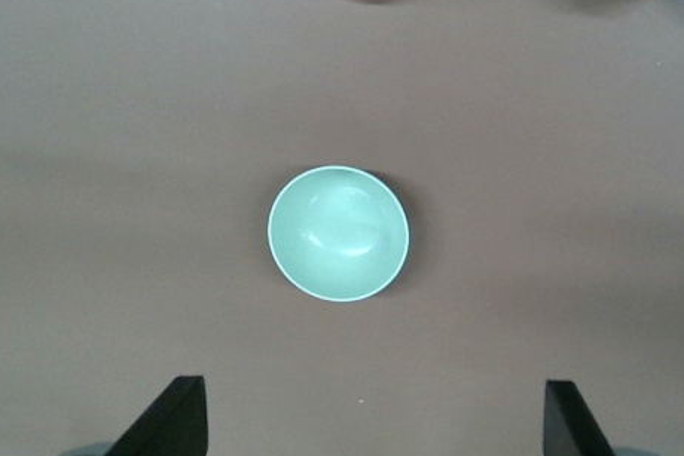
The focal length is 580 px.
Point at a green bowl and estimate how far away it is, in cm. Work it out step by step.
Location: (336, 219)
Edges: (268, 233), (408, 233)
Span in pixels = 408 - 268 = 140 px
Real span: about 13.7 cm
Depth = focal length * real span / span in pixels = 580 * 13.7 / 140 = 56.8 cm
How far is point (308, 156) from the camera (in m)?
0.587
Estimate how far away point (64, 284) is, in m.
0.632
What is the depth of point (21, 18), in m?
0.571
